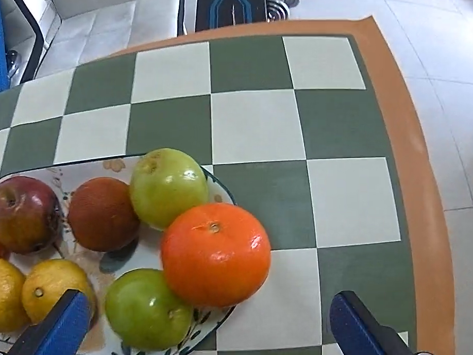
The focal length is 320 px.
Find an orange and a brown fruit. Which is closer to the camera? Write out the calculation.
Orange: pixel (216, 254), depth ≈ 16.6 cm
Brown fruit: pixel (104, 213), depth ≈ 20.8 cm
Comparison: 16.6 < 20.8
Closer: orange
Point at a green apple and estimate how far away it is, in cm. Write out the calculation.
Pixel: (168, 187)
Edge pixels: (132, 206), (199, 164)
Apparent size = √((199 - 132)² + (206 - 164)²) = 79 px
Real size ≈ 5.3 cm
Depth = focal length · real size / apparent size = 320 · 5.3 / 79 = 21.5 cm
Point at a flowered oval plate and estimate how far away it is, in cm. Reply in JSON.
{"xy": [107, 344], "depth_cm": 21.4}
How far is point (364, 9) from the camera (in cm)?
123.0
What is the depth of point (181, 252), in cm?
17.3
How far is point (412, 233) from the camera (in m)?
0.225
